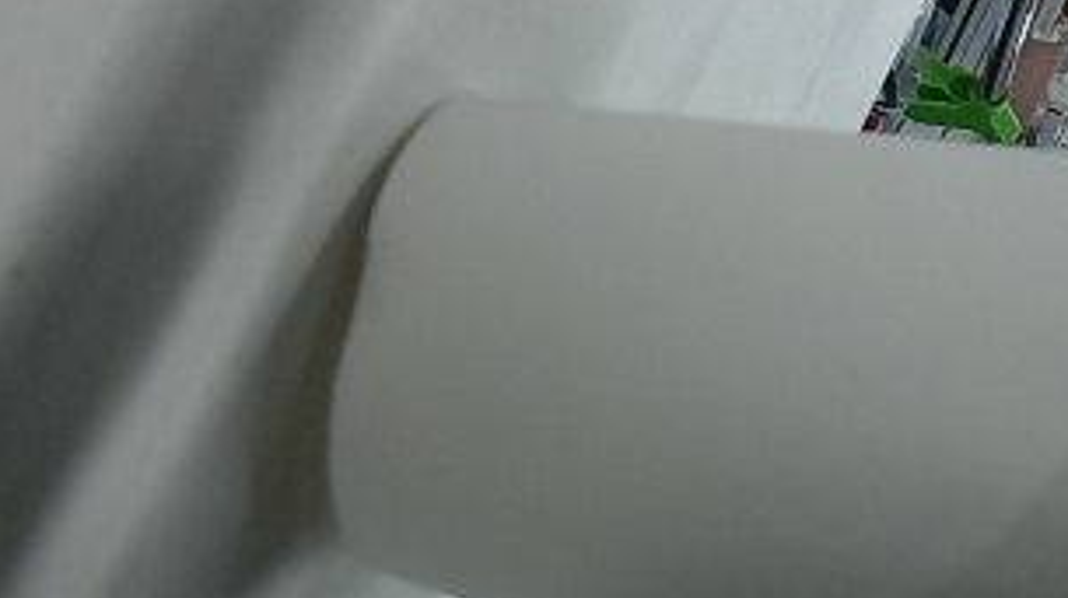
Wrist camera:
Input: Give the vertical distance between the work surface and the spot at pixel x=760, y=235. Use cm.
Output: 4.1 cm
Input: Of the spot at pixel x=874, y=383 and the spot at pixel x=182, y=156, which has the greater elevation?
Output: The spot at pixel x=874, y=383
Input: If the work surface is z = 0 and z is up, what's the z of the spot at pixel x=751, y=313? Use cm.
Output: 4.3 cm
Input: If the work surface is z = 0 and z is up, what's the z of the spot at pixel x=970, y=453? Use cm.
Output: 6.4 cm
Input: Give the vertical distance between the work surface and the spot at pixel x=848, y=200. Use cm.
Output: 4.6 cm
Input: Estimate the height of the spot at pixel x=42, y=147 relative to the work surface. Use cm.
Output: 0.0 cm
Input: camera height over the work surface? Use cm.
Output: 5.9 cm
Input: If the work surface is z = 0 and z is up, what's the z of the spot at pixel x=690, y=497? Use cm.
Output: 4.5 cm
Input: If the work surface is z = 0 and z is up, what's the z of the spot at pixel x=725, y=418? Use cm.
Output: 4.5 cm
